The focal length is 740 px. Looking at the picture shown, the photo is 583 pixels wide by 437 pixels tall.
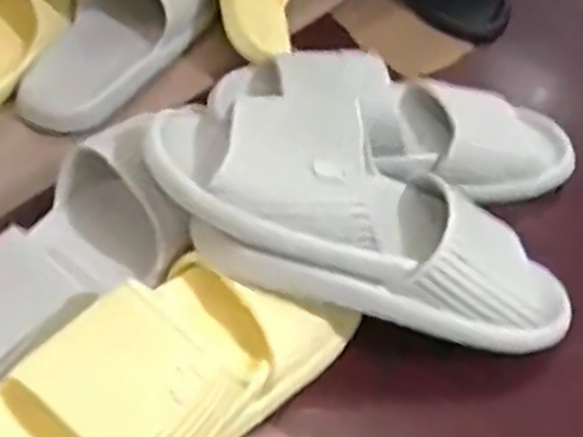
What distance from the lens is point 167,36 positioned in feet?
2.273

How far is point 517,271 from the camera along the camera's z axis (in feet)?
1.716

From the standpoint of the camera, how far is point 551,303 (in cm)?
53.1

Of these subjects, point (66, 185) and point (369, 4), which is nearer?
point (66, 185)

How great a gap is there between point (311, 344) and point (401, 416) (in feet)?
0.387

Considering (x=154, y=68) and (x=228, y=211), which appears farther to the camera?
(x=154, y=68)

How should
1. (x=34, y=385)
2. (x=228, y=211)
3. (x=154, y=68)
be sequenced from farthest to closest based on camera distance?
(x=154, y=68) > (x=228, y=211) > (x=34, y=385)

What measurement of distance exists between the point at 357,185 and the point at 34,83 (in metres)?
0.338

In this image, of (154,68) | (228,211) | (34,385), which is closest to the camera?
(34,385)

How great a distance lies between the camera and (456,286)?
0.481 metres

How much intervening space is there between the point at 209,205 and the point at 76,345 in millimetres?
116

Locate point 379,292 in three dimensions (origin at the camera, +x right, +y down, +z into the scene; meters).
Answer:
(0.056, 0.048, 0.479)

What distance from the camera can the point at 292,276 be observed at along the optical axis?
18.74 inches

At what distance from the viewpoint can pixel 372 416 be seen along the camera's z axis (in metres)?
0.551

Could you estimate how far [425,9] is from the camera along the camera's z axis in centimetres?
81.0

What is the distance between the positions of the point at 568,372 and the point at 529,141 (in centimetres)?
19.9

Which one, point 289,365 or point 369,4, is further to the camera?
point 369,4

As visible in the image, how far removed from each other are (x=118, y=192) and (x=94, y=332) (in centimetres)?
14.0

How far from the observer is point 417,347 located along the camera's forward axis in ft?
1.811

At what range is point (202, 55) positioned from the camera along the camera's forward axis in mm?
760

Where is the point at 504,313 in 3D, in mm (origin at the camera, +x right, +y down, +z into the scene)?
(141, 63, 498)

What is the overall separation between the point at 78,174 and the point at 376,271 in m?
0.219

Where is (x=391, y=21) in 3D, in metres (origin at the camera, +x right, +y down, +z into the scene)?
(0.108, -0.214, 0.810)
